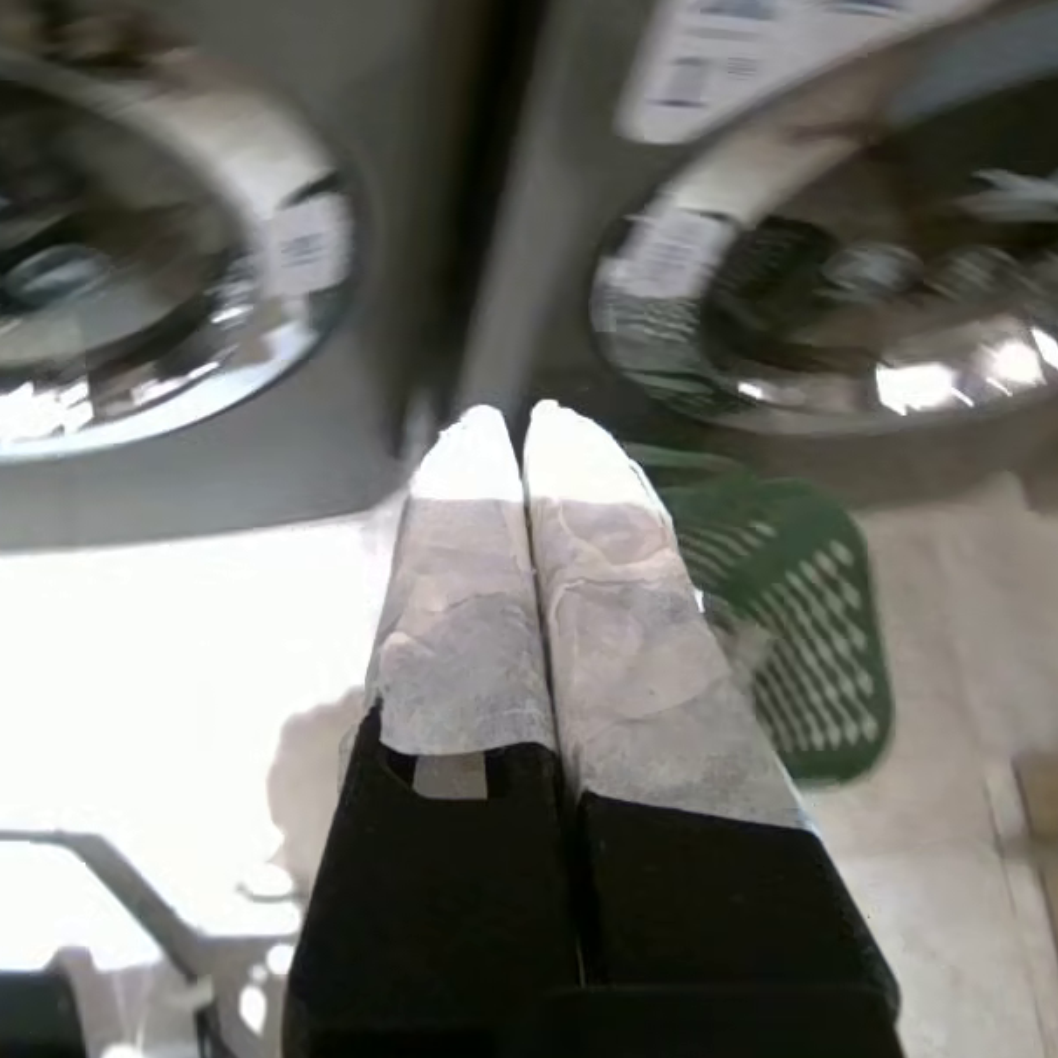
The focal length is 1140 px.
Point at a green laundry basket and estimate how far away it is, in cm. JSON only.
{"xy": [774, 549], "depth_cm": 115.3}
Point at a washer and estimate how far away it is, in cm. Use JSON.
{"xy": [983, 112], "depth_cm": 66.1}
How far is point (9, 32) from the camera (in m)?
0.56
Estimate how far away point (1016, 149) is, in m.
0.71
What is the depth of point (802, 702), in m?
1.11
